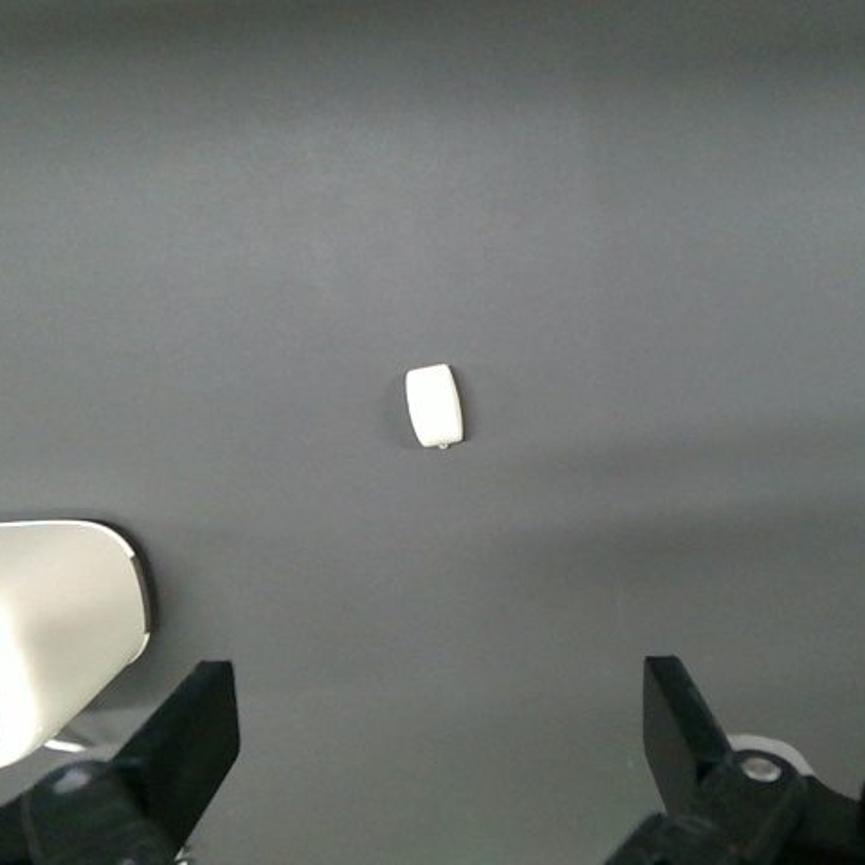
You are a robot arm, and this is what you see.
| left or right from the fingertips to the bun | left |
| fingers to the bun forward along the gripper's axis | 387 millimeters |
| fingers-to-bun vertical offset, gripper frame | 56 millimeters up |
